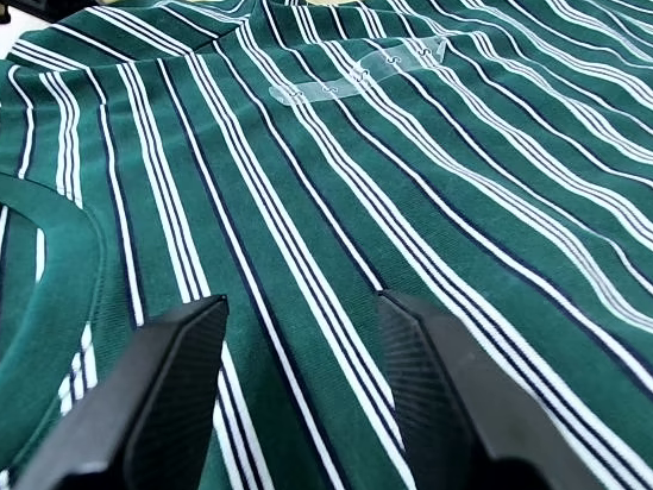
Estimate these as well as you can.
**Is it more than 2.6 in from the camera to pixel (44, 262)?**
Yes.

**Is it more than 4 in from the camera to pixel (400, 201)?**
Yes.

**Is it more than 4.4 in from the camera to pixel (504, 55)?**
Yes.

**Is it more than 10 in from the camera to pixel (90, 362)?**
No.

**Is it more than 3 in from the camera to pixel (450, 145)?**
Yes.

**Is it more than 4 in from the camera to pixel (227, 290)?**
Yes.

